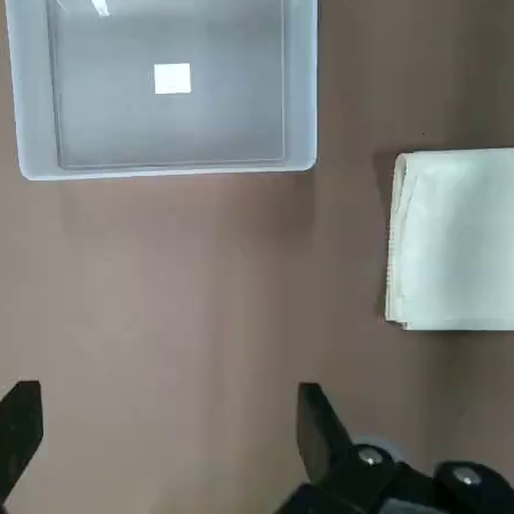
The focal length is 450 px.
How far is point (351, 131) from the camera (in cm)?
57.1
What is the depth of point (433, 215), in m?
0.57
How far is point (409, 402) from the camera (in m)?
0.62
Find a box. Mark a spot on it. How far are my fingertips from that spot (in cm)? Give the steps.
Where the fingertips would meet: pixel (172, 390), depth: about 15.6 cm
Box: pixel (170, 79), depth: about 56.4 cm
Ahead = object depth - fingertip depth = 56.4 - 15.6 = 40.8 cm
Right of the fingertips: about -2.4 cm
Down from the fingertips: about -26.4 cm
Distance = sqrt(ahead^2 + right^2 + down^2) = sqrt(40.8^2 + (-2.4)^2 + (-26.4)^2) = 48.7 cm
